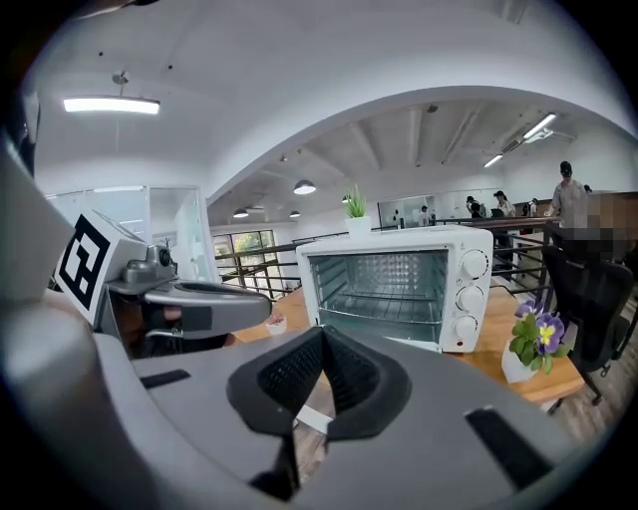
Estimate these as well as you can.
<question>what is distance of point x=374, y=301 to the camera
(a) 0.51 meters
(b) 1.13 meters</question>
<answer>a</answer>
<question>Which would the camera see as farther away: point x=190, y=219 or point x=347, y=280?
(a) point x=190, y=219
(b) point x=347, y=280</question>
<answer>a</answer>
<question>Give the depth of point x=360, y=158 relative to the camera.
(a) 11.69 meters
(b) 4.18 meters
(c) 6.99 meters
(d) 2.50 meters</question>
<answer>b</answer>
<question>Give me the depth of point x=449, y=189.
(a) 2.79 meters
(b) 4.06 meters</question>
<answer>b</answer>
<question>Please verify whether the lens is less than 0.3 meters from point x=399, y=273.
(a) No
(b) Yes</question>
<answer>a</answer>
